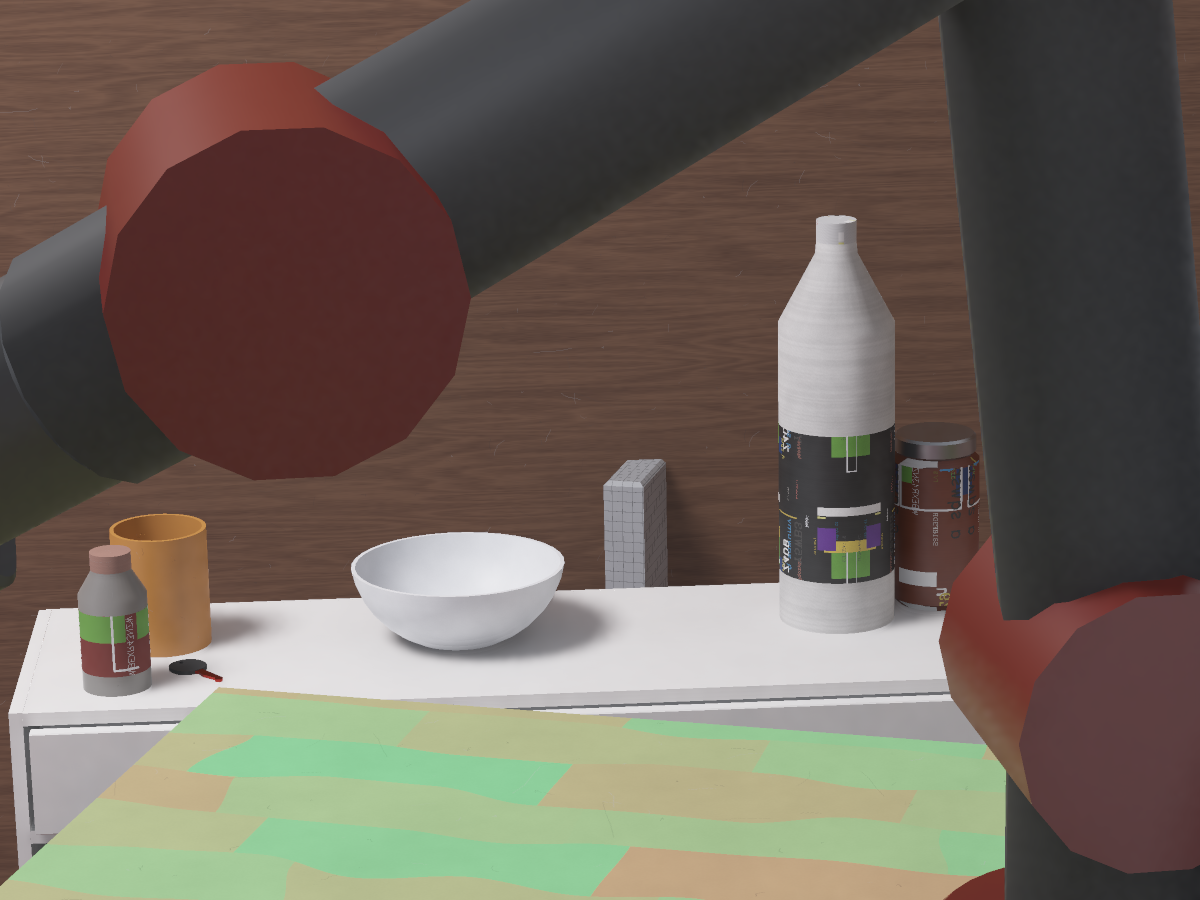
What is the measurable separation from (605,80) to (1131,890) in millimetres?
359

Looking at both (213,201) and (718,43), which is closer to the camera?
(213,201)

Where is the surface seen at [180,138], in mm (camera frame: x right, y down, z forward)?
(-113, -84, 971)

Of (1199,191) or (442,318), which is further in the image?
(1199,191)

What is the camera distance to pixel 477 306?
333.1cm

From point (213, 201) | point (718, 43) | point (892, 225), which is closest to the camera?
point (213, 201)

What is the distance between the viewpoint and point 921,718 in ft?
8.560

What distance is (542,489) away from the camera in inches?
133.15

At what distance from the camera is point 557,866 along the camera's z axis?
4.576 feet

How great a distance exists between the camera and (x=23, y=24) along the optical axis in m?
3.236

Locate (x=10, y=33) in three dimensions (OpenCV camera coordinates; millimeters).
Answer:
(-532, -376, 3237)

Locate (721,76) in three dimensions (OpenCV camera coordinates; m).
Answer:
(0.035, -0.108, 1.039)

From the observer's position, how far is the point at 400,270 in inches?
37.77

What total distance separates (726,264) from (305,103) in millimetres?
2363

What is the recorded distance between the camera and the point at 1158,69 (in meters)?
1.136

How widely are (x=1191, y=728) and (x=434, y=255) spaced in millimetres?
349

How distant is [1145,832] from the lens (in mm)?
1179

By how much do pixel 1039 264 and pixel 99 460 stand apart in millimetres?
316

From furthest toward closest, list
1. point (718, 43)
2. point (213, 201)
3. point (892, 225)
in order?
point (892, 225) > point (718, 43) > point (213, 201)

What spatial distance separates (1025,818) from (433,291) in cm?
35.8

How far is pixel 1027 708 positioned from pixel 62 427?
0.340 meters

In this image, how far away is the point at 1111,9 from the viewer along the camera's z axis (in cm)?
112.0
